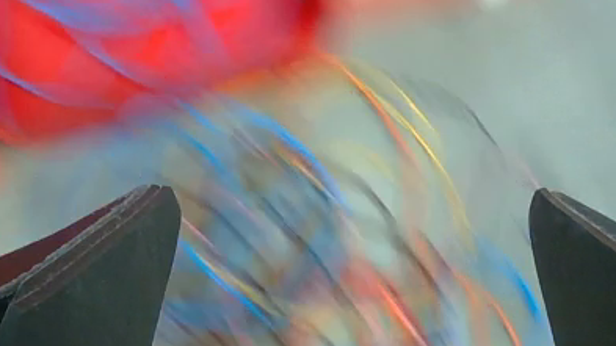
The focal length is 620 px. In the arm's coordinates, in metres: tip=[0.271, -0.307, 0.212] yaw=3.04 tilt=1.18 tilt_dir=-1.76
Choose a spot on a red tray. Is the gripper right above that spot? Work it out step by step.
Red tray: pixel (77, 27)
Going straight down, the gripper lands at: (283, 267)
Gap right in the image ≈ -0.118 m
Gap up in the image ≈ 0.128 m
Image right, in the arm's axes = (cos(yaw), sin(yaw)) = (cos(3.04), sin(3.04)) = (-0.995, 0.101)
Image up, in the arm's axes = (-sin(yaw), cos(yaw)) = (-0.101, -0.995)
Move = gap right * image right + gap up * image up = -0.118 * (-0.995, 0.101) + 0.128 * (-0.101, -0.995) = (0.104, -0.139) m
New position = tip + move = (0.271, -0.307) + (0.104, -0.139) = (0.375, -0.446) m
Distance to move = sqrt(0.104^2 + (-0.139)^2) = 0.174 m
Lined up (within 0.02 m)? 0.174 >= 0.02, so no
